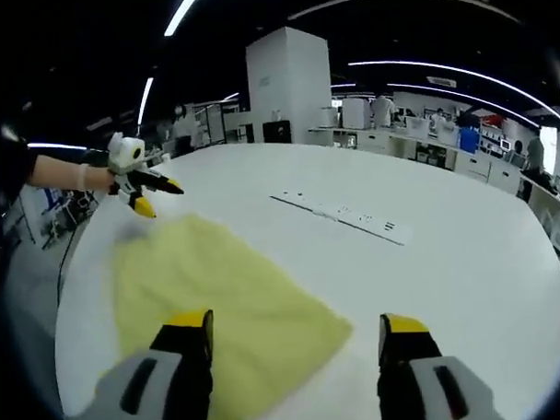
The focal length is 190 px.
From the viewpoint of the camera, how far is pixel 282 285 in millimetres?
197

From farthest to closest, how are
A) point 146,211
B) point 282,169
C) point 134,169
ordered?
point 282,169 → point 134,169 → point 146,211

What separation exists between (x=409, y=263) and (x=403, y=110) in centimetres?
608.9

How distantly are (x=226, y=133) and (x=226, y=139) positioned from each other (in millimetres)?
212

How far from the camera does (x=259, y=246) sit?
0.27 m

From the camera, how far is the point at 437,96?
356.8cm

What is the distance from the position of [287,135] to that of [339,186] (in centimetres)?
232.5

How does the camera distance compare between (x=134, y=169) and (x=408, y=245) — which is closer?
(x=408, y=245)

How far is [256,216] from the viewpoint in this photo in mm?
351

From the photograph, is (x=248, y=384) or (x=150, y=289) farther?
(x=150, y=289)

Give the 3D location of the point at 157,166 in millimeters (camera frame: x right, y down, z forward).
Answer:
(-962, -356, 1285)

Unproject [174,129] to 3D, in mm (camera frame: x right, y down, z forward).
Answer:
(-3065, -2357, 4681)

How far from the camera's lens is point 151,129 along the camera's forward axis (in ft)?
14.18

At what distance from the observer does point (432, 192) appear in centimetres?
38.1

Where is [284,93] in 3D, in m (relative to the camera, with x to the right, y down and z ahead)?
(0.032, -1.657, 2.402)

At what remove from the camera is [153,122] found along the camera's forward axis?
428.8 centimetres

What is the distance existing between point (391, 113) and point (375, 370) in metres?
4.37

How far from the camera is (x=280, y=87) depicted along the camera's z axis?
240.1 cm

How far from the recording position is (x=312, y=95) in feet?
8.40

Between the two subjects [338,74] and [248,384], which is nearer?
[248,384]

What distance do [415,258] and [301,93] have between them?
2.83m

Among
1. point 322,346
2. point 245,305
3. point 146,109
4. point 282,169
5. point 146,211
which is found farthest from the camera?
point 146,109

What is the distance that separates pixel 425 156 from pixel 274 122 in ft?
11.11
